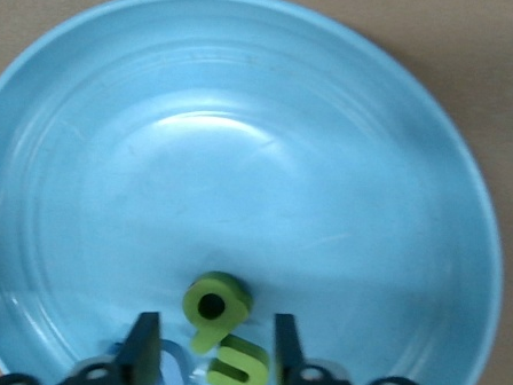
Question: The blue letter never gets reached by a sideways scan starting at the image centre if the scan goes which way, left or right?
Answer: right

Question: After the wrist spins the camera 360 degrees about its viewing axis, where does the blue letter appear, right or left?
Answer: left

